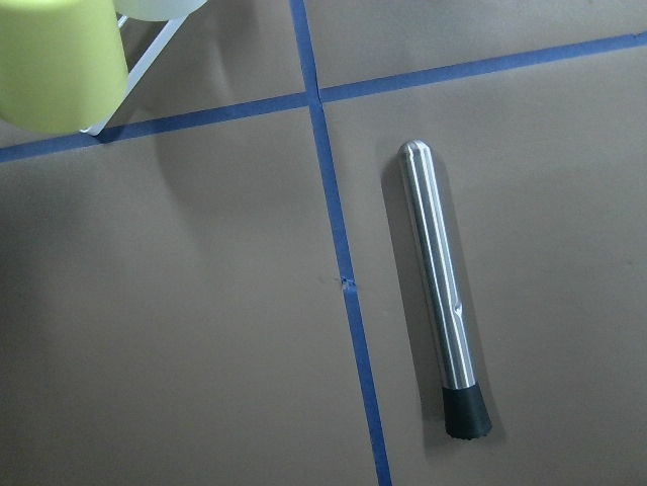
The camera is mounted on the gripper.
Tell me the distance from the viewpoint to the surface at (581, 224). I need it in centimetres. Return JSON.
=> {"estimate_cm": 34}
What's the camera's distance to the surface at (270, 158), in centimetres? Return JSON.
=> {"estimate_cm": 33}
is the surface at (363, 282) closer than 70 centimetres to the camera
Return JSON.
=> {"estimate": true}
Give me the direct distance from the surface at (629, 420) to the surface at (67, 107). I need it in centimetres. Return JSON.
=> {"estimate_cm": 42}
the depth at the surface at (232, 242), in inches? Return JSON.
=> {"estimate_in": 13}
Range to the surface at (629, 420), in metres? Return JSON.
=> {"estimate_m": 0.35}
